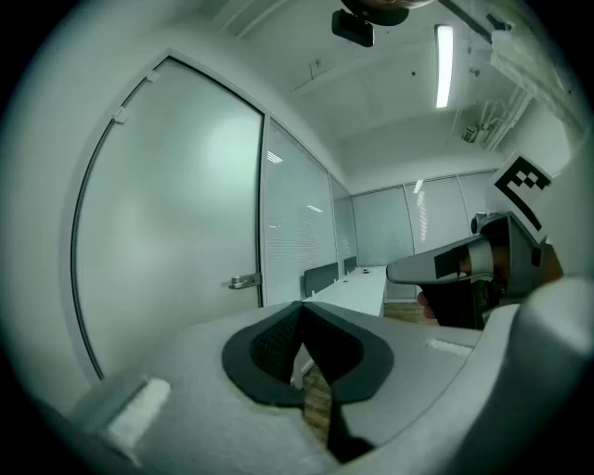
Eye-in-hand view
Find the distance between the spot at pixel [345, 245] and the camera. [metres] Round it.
2.22 metres
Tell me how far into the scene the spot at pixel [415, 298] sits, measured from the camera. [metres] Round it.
2.14 metres
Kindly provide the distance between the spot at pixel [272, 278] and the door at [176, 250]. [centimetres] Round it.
60 centimetres
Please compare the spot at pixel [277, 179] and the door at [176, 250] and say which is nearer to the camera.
The door at [176, 250]
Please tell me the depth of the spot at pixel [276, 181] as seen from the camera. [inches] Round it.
41 inches
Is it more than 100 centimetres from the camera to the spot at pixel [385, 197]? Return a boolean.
True
